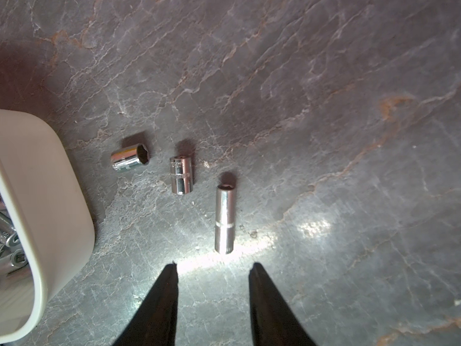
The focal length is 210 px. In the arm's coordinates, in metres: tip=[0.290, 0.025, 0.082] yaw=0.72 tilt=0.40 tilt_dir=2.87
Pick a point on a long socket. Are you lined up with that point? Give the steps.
Long socket: pixel (224, 219)
Spot straight below the gripper: (230, 221)
Gap right in the picture ≈ -0.004 m
Gap up in the picture ≈ 0.000 m
Picture right, in the arm's axes = (cos(yaw), sin(yaw)) = (cos(0.72), sin(0.72)) = (0.752, 0.659)
Picture up, in the arm's axes = (-sin(yaw), cos(yaw)) = (-0.659, 0.752)
Move = gap right * picture right + gap up * picture up = -0.004 * (0.752, 0.659) + 0.000 * (-0.659, 0.752) = (-0.003, -0.003) m
New position = tip + move = (0.290, 0.025) + (-0.003, -0.003) = (0.287, 0.022) m
Distance to move = sqrt((-0.003)^2 + (-0.003)^2) = 0.004 m
Lined up (within 0.02 m)? 0.004 < 0.02, so yes
